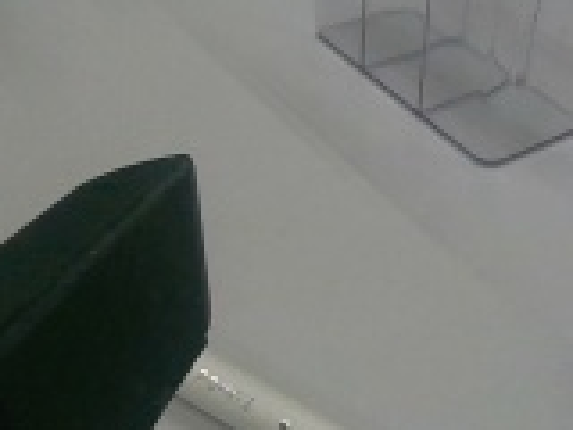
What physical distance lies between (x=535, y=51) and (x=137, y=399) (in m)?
0.227

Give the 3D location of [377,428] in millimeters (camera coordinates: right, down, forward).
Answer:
(24, 54, 204)

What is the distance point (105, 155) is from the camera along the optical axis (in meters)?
0.295

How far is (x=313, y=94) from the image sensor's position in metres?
0.327

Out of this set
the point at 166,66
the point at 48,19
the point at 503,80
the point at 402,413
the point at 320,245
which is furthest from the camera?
the point at 48,19

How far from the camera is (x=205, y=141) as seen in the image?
0.988 feet

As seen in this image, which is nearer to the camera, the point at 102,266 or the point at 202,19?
the point at 102,266

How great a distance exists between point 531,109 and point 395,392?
0.440 ft

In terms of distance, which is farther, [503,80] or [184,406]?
[503,80]

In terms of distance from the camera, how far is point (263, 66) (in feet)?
1.135

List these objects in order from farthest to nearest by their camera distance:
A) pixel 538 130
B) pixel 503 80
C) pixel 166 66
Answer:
1. pixel 166 66
2. pixel 538 130
3. pixel 503 80

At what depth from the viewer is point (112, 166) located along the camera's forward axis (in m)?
0.290

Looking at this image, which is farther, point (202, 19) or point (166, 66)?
point (202, 19)

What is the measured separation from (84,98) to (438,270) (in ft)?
0.523

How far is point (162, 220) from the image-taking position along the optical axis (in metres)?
0.083

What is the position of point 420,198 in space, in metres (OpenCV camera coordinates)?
(0.047, -0.005, 0.274)

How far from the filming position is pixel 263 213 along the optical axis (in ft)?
0.884

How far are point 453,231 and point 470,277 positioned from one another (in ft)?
0.073

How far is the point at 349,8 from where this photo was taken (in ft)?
1.072

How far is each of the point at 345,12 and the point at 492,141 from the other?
0.286 ft

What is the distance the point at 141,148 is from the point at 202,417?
0.394 feet

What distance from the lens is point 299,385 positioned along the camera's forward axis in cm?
21.5

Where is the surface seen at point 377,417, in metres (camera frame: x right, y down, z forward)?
(0.024, 0.052, 0.206)
